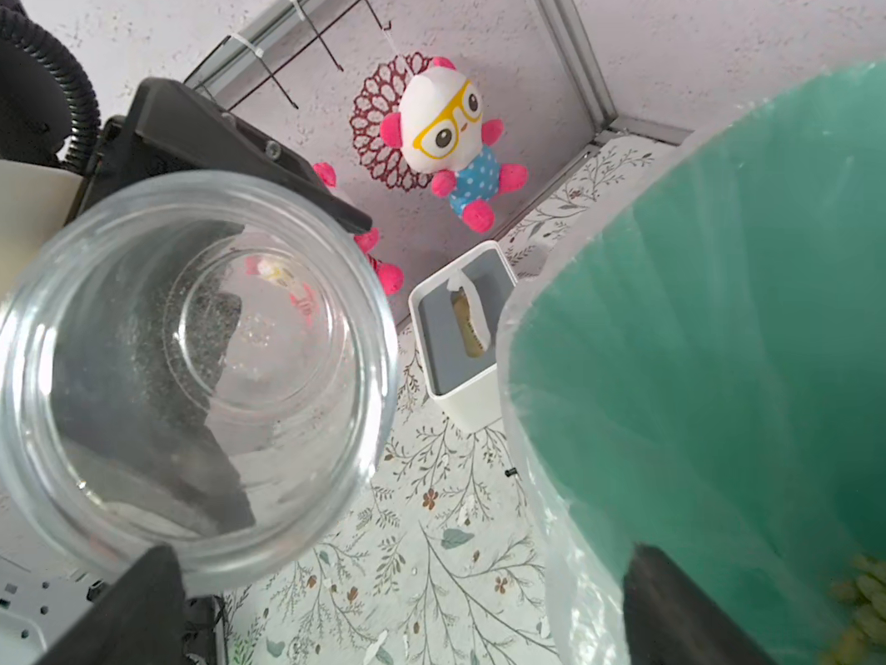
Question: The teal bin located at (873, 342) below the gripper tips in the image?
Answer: No.

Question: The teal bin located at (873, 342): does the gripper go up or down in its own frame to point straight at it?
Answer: In the tool frame, pointing straight at the teal bin located at (873, 342) requires the gripper to move down.

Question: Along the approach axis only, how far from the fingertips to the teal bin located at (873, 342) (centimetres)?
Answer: Ignoring sideways offset, the teal bin located at (873, 342) is ahead of the fingertips along the gripper's axis by 16.4 centimetres.

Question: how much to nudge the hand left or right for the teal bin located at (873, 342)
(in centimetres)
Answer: The side-to-side move that centers the gripper on the teal bin located at (873, 342) is 22.4 centimetres to the right.

